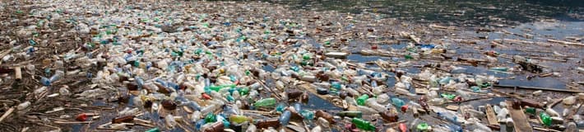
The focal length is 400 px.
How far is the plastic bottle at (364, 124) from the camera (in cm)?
527.0
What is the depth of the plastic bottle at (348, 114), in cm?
565.2
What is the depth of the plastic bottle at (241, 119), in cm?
532.0
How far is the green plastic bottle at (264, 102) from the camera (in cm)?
609.4
